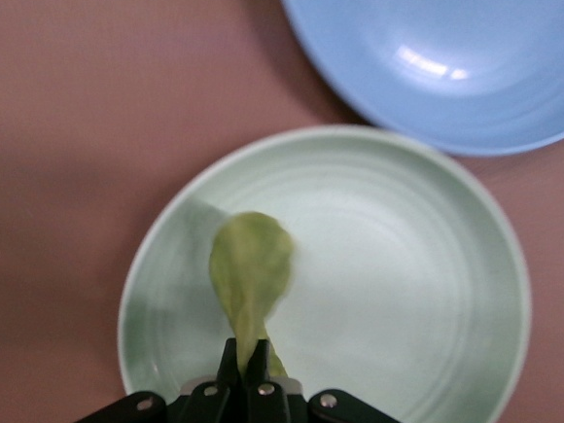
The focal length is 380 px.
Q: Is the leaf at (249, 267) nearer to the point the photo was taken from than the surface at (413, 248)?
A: Yes.
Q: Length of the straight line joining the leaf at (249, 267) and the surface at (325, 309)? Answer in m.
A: 0.064
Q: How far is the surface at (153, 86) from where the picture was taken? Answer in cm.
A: 18.2
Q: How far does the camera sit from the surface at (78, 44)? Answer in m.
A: 0.176
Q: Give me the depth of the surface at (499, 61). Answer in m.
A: 0.193
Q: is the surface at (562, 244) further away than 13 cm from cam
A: Yes.
